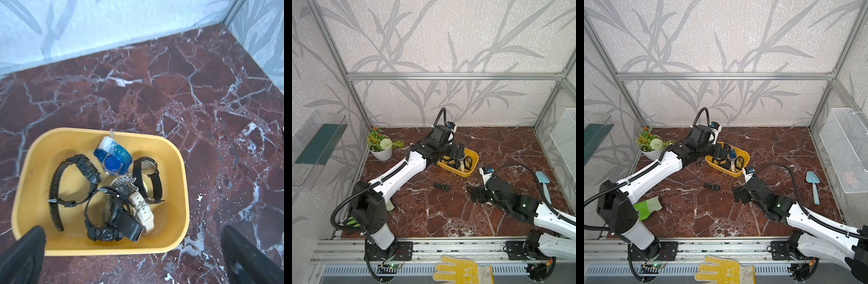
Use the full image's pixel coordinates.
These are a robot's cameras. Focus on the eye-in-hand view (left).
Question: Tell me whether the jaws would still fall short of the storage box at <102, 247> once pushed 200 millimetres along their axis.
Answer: no

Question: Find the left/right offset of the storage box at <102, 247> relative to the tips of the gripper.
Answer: left by 44 millimetres

